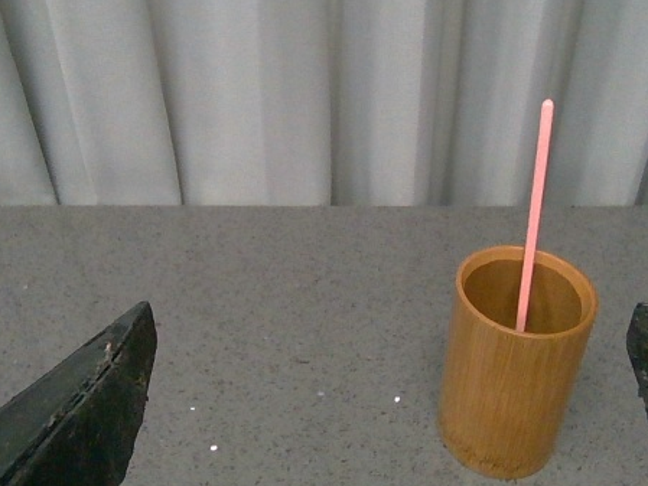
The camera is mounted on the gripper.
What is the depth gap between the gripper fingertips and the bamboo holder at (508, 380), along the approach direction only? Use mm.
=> 152 mm
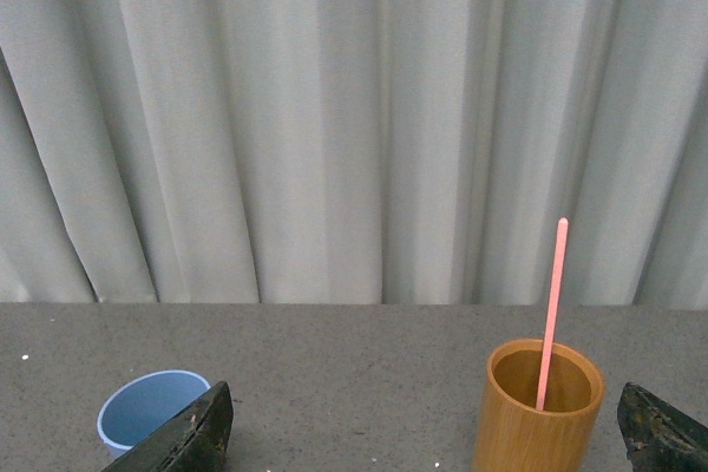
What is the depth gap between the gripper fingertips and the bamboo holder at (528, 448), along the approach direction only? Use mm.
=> 149 mm
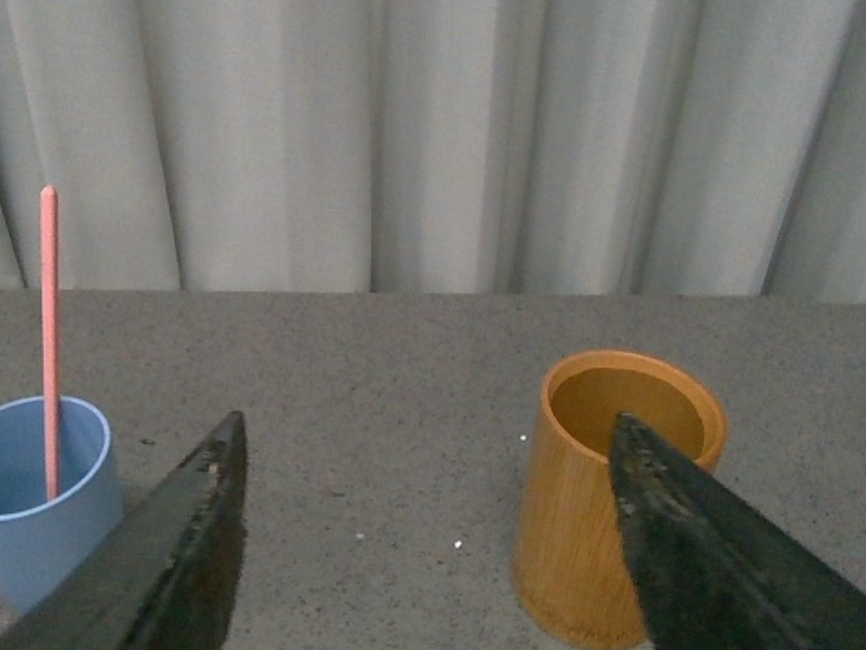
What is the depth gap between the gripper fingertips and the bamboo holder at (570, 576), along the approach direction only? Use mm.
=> 147 mm
